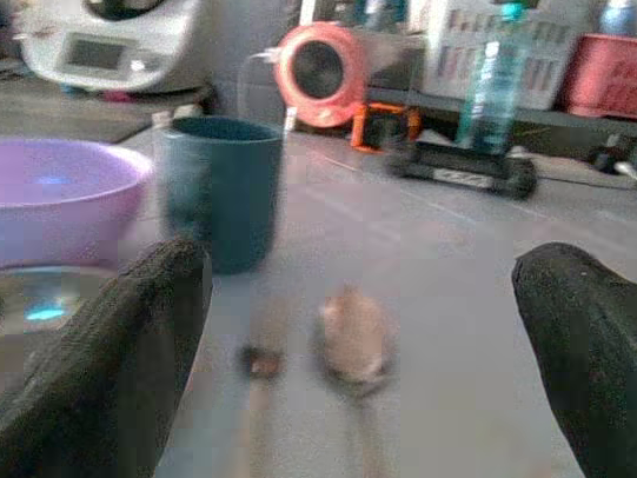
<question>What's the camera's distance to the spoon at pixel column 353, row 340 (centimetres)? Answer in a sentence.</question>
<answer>Looking through the camera, the spoon at pixel column 353, row 340 is about 24.8 cm away.</answer>
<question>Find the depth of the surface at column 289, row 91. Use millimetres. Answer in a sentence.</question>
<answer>In camera coordinates, the surface at column 289, row 91 has a depth of 725 mm.</answer>
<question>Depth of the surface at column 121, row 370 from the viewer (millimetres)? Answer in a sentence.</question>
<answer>From the lens, the surface at column 121, row 370 is about 65 mm away.</answer>
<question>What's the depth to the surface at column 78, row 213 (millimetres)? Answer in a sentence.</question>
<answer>From the lens, the surface at column 78, row 213 is about 246 mm away.</answer>
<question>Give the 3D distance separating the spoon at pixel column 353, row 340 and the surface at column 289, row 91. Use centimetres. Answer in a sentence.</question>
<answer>The vector from the spoon at pixel column 353, row 340 to the surface at column 289, row 91 has a length of 55.5 cm.</answer>
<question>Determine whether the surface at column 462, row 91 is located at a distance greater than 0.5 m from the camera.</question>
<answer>Yes.</answer>
